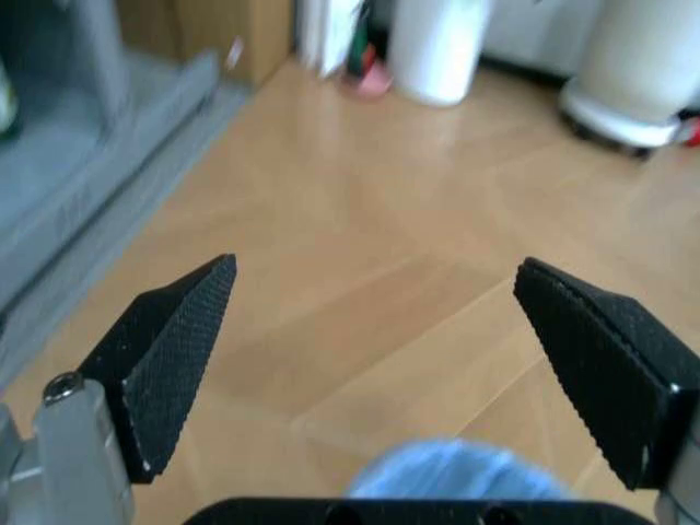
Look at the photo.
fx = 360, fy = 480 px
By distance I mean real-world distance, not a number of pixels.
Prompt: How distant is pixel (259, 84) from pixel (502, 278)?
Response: 922mm.

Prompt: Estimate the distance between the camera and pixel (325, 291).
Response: 714mm.

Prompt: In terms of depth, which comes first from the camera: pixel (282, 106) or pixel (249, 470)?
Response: Pixel (249, 470).

